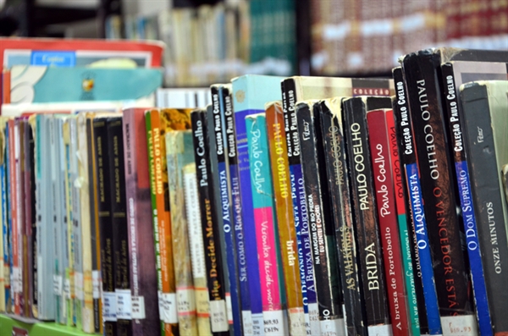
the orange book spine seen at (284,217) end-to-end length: 8.1 inches
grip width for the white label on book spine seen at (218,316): 0.6 inches
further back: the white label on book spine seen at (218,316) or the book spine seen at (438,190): the white label on book spine
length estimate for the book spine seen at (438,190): 8.4 inches
